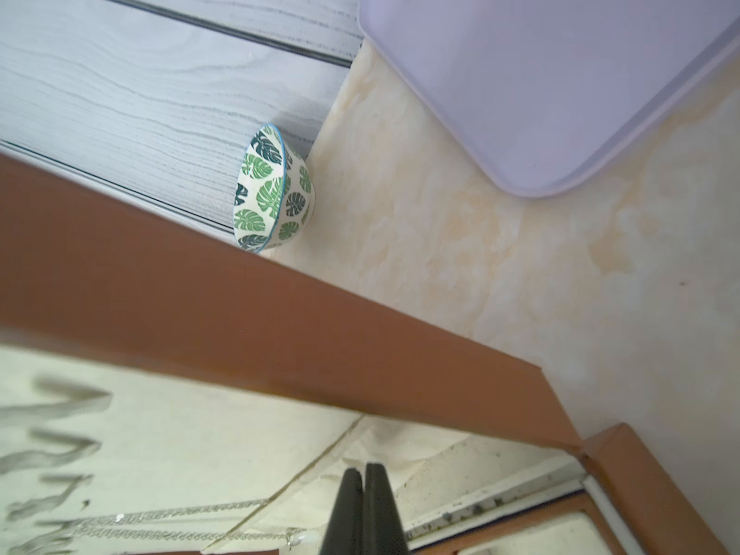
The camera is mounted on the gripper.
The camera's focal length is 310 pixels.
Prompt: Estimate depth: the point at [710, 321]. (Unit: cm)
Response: Approximately 11.9 cm.

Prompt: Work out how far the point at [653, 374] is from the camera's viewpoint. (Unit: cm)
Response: 12.8 cm, roughly.

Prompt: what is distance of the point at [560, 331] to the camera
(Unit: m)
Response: 0.153 m or so.

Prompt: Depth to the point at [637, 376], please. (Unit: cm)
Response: The depth is 13.1 cm.

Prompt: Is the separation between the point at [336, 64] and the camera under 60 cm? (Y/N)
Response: Y.

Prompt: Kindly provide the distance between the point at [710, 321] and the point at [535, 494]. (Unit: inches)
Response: Close to 3.6 in.

